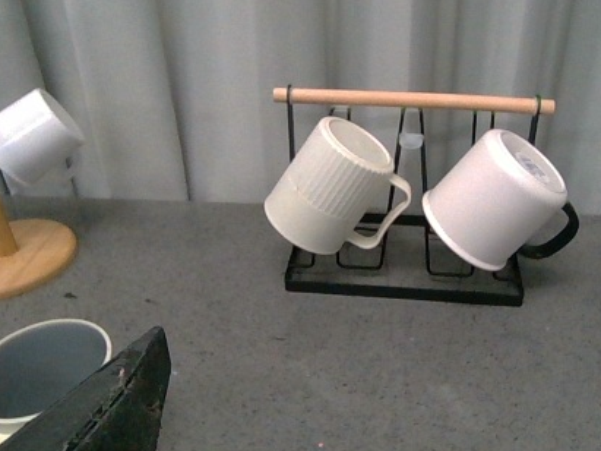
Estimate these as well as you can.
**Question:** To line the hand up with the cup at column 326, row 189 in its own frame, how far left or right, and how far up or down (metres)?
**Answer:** The gripper should go 0.028 metres left and 0.155 metres down.

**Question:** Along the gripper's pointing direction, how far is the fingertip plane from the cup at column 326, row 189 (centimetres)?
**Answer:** 35.0 centimetres or so.

